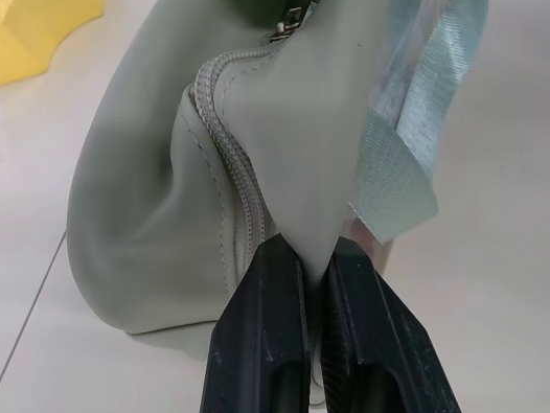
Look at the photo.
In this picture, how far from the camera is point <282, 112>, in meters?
0.081 meters.
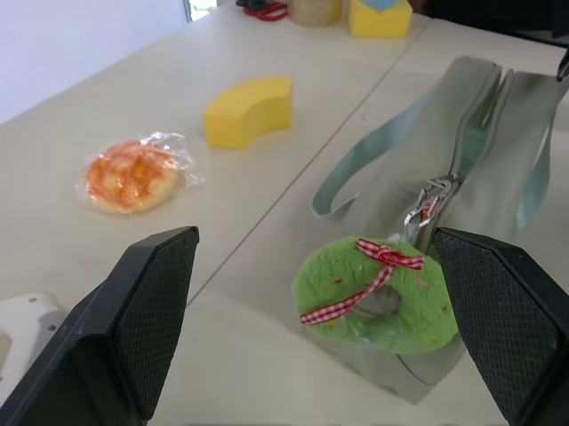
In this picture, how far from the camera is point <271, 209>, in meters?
0.372 meters.
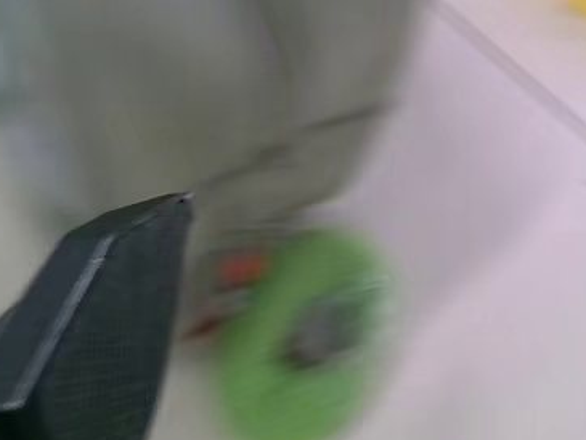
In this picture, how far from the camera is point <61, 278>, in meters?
0.072 meters.
